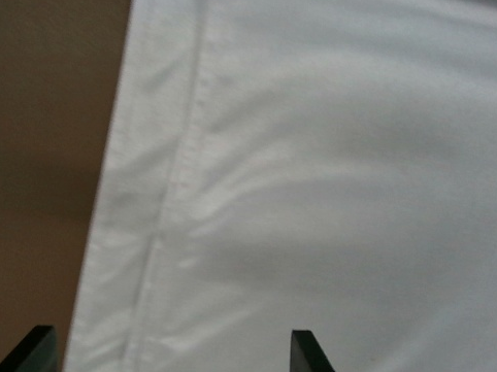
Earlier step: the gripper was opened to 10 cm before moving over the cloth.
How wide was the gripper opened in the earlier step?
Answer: 10 cm
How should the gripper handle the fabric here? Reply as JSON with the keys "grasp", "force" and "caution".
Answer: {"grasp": "pinch a fold or the edge of the cloth between the two fingers", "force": "gentle but firm enough that it doesn't slip", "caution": "lift slowly so the cloth doesn't snag or bunch up"}
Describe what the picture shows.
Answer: A slightly wrinkled white cloth with a stitched edge lies on a brown surface, with two dark gripper fingertips showing at the bottom.
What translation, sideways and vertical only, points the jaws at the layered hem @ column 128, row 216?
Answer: Left: 3.5 centimetres, up: 4.1 centimetres.
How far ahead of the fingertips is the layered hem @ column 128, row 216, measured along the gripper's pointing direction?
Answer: Around 9.8 centimetres.
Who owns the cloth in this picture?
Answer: The photo doesn't show who owns it, so I can't tell.
